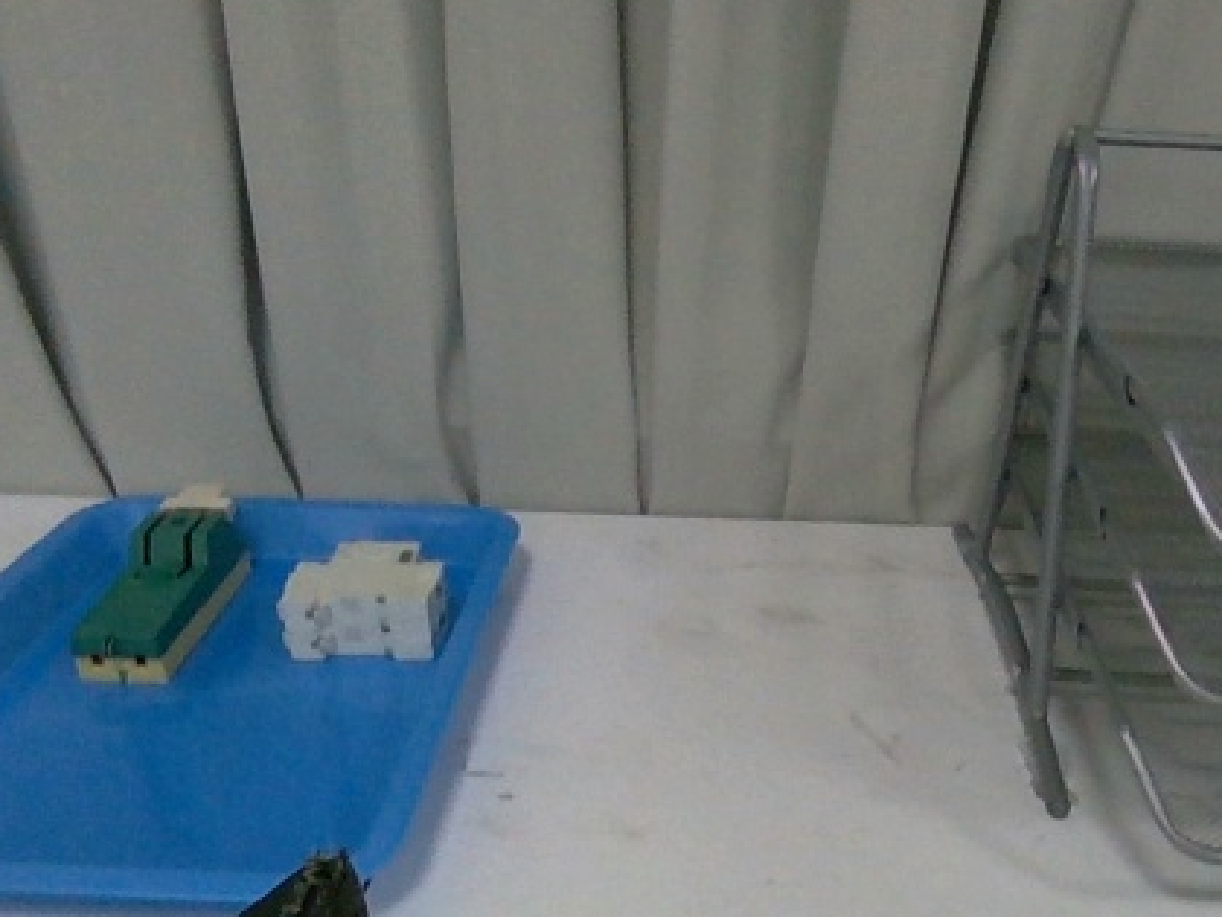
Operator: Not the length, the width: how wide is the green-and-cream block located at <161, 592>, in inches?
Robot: Approximately 2.1 inches.
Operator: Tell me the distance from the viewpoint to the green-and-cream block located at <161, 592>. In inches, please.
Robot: Approximately 23.1 inches.
